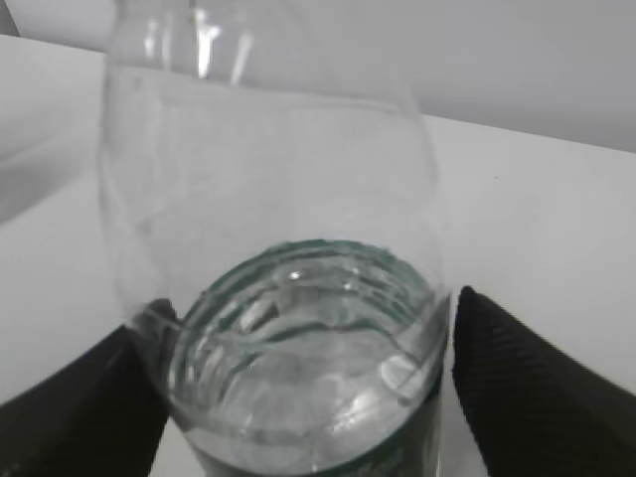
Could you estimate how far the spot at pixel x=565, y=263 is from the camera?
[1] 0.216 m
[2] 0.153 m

1

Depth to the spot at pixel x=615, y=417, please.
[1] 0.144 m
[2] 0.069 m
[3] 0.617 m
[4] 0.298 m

2

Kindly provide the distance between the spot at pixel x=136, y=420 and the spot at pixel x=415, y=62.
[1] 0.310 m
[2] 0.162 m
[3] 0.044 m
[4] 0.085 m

1

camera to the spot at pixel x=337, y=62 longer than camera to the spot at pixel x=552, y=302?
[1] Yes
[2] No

1

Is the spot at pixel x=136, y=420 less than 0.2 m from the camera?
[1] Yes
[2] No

1

